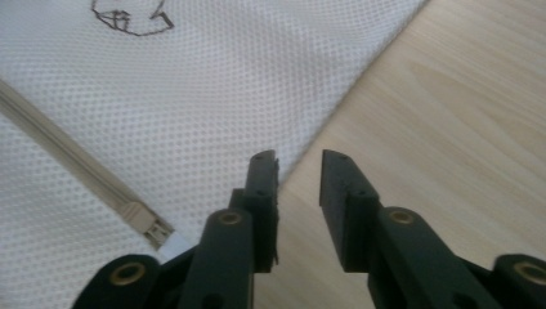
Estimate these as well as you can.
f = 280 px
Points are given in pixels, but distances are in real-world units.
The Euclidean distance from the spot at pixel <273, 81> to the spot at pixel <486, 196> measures 4.9 inches.
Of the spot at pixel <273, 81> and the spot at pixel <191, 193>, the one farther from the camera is the spot at pixel <273, 81>.
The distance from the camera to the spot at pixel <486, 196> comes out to 5.3 inches.
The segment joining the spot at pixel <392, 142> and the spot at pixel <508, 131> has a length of 2.3 inches.
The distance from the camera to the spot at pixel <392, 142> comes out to 5.7 inches.
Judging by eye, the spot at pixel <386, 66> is 6.2 inches from the camera.
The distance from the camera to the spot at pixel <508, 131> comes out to 5.6 inches.
